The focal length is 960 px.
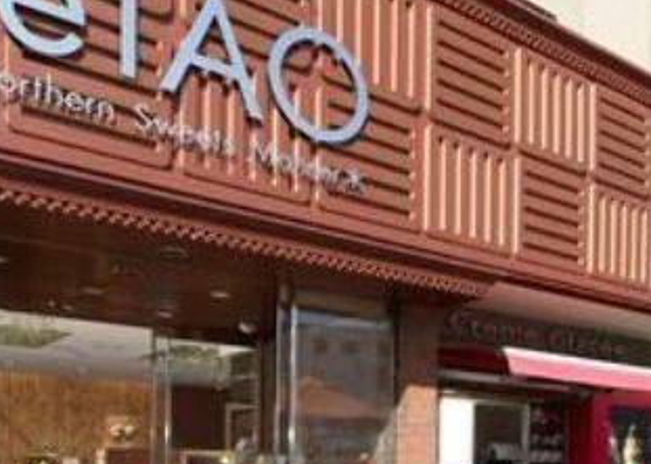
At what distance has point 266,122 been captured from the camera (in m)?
6.58

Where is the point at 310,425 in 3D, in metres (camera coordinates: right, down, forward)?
(-0.11, 1.48, 7.41)

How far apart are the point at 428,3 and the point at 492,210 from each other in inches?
66.2

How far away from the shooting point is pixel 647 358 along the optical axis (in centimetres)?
1087

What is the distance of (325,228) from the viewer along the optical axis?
22.0 feet

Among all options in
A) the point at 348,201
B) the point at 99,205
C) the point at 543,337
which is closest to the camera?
the point at 99,205

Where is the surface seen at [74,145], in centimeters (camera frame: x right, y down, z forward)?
(-134, -45, 576)

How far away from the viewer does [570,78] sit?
28.9 ft

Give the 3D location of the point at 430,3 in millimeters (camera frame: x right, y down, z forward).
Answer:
(830, -1753, 7678)

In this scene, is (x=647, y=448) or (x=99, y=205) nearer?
(x=99, y=205)

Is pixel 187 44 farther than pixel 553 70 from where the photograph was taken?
No

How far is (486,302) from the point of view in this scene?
8.78 m

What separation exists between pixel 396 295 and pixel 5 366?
40.4 feet

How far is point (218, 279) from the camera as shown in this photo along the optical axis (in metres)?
7.53

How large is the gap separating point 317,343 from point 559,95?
325 centimetres

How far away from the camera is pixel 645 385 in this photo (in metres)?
9.37

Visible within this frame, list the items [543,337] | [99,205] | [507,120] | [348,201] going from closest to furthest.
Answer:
[99,205], [348,201], [507,120], [543,337]

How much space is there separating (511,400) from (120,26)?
5467mm

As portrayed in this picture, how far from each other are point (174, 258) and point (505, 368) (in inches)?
127

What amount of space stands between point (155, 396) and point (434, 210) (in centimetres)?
505

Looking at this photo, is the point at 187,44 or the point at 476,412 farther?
the point at 476,412

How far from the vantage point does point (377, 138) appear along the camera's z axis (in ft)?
23.6

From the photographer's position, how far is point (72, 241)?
6546 mm
